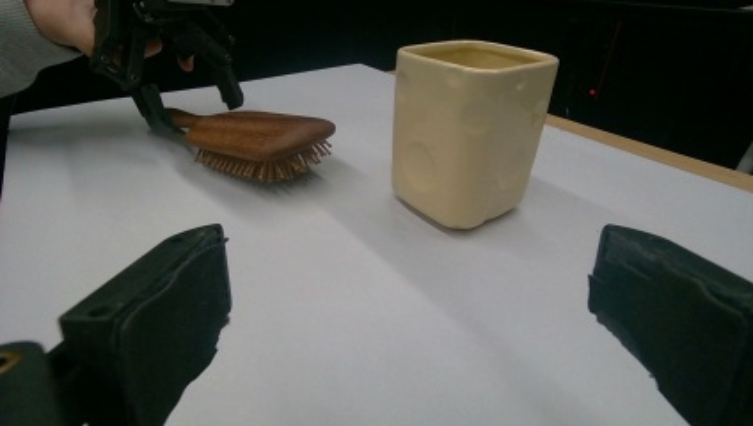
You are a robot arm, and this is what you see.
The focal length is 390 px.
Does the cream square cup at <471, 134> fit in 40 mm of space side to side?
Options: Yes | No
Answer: No
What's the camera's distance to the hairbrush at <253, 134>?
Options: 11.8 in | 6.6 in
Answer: 11.8 in
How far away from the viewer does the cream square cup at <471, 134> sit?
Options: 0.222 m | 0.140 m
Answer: 0.222 m
